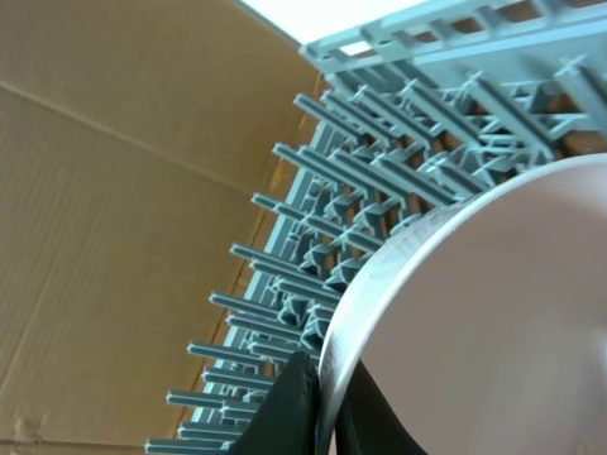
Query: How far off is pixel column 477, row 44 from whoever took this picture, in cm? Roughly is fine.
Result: 28 centimeters.
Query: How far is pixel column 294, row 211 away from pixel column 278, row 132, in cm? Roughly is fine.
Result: 23 centimeters.
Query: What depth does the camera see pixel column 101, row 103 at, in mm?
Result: 471 millimeters.
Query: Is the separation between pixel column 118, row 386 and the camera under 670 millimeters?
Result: Yes.
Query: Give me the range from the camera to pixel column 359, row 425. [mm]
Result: 60 millimeters.
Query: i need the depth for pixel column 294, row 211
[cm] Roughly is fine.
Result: 39 centimeters.
